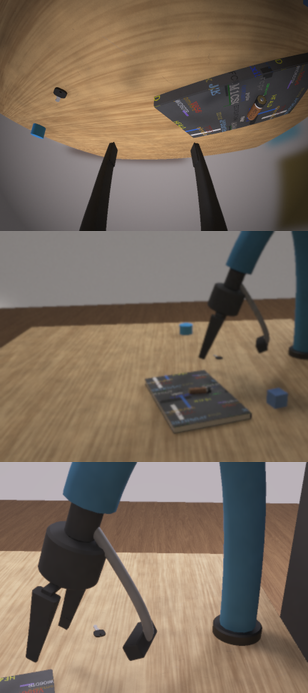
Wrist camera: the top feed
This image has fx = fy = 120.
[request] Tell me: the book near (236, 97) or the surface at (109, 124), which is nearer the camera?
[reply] book near (236, 97)
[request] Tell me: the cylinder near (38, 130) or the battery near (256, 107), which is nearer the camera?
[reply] battery
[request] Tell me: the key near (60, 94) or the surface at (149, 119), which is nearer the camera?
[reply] key near (60, 94)
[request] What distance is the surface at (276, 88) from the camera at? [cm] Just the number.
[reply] 9.9
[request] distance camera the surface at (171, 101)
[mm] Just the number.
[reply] 139
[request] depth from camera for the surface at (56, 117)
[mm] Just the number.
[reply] 215
